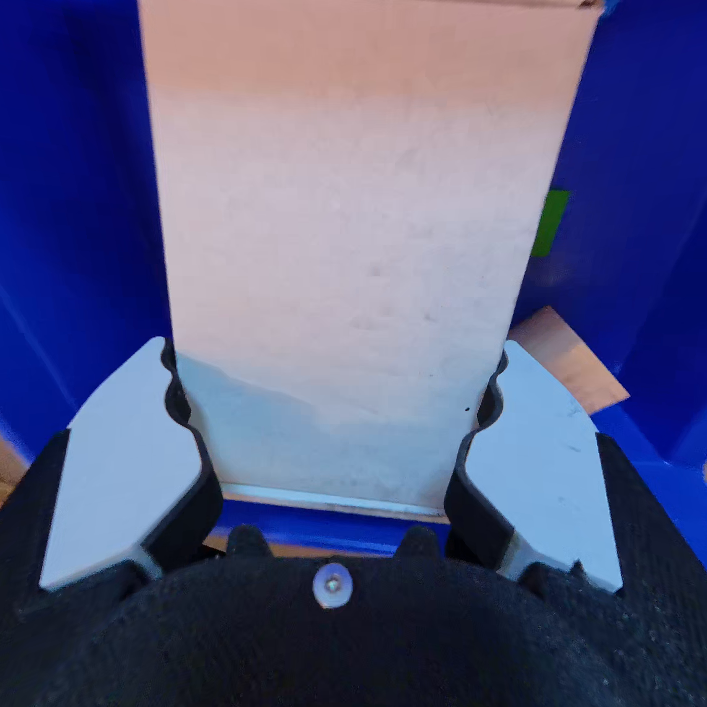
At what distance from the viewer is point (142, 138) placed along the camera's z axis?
153mm

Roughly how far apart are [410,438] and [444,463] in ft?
0.054

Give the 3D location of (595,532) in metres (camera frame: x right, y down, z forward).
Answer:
(0.043, 0.032, 0.064)

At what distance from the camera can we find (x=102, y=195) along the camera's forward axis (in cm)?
15.3

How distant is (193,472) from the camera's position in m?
0.069

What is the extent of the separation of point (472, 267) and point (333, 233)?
4.0 centimetres

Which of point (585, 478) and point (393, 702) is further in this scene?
point (585, 478)

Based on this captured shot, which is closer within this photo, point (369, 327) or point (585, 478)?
point (585, 478)

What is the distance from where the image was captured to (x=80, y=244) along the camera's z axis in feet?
0.466

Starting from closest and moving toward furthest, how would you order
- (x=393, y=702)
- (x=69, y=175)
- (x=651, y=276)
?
(x=393, y=702)
(x=69, y=175)
(x=651, y=276)

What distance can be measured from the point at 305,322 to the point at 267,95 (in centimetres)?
5.8

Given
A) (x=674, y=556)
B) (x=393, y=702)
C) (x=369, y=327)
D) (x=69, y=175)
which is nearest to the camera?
(x=393, y=702)

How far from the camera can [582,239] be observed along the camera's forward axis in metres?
0.159

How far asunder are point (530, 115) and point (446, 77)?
0.072 ft

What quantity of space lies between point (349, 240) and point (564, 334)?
0.380ft

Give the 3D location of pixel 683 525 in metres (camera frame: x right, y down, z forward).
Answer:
(0.130, 0.068, 0.141)

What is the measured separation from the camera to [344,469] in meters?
0.126

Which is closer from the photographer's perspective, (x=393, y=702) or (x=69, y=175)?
(x=393, y=702)

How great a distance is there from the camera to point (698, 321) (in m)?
0.151

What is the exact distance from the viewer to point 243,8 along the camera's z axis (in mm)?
75

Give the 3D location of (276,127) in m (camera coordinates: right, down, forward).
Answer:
(-0.020, -0.057, 0.084)

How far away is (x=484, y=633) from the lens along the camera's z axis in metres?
0.046

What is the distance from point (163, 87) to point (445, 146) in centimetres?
7.2
